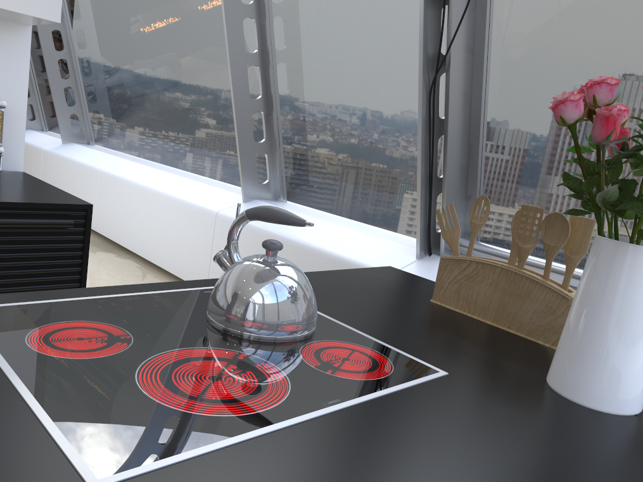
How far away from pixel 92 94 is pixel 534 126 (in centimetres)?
509

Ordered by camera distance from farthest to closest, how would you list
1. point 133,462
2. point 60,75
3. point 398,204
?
point 60,75 → point 398,204 → point 133,462

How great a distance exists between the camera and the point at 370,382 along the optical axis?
2.99 ft

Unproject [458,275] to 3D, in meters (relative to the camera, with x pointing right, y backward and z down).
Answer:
(0.35, -1.43, 0.09)

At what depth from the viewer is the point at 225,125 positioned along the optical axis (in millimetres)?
4389

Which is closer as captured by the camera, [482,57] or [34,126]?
[482,57]

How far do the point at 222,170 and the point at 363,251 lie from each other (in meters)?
2.00

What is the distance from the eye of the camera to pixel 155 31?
15.6 ft

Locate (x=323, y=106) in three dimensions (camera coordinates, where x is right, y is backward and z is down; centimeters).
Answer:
(1, -352, -85)

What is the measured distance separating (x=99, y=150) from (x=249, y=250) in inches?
128

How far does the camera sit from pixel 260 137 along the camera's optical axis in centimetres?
410

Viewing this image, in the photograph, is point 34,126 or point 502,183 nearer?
point 502,183

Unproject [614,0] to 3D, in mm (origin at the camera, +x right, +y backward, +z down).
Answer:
(1132, -2174, -928)

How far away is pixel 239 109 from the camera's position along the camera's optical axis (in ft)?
12.2

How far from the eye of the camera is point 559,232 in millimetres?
1261

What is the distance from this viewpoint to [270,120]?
154 inches

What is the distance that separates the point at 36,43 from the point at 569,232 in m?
7.40

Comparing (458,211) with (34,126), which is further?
(34,126)

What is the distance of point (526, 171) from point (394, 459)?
2.22 metres

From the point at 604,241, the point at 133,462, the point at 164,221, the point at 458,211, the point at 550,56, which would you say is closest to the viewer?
the point at 133,462

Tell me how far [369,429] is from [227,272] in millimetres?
450

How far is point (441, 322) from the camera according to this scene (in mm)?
1318

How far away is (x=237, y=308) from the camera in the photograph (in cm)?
103
